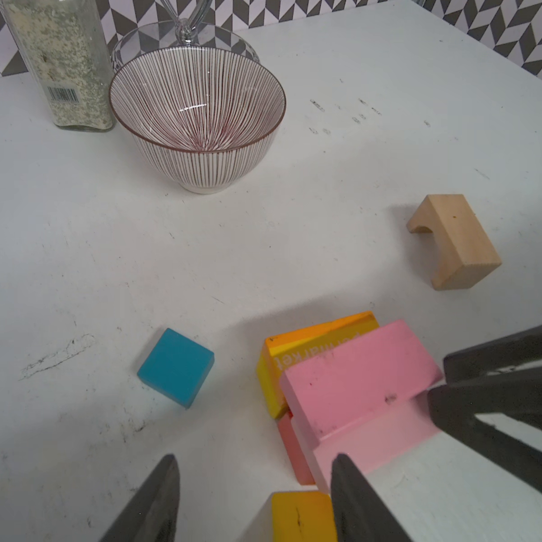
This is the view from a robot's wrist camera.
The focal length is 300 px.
the yellow block located at (299, 516) alignment move from the gripper's centerline: Right by 22 mm; down by 56 mm.
the plain wood arch approach depth from the jaw tips: 132 mm.
Vertical direction from the gripper's centerline to the plain wood arch in wrist view: Up.
the yellow block located at (299, 516) forward distance from tips along the approach axis: 19 mm.
L/R of the teal block located at (176, 367) w.r.t. gripper: Left.
